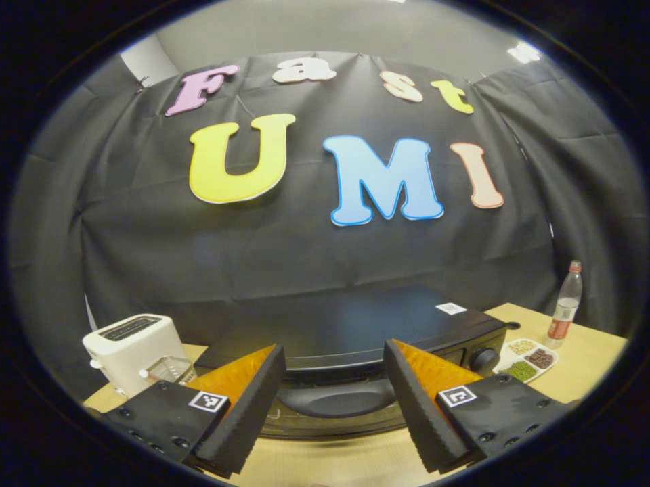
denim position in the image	no denim in view
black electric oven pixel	x=360, y=325
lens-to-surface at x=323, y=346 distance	21.0 centimeters
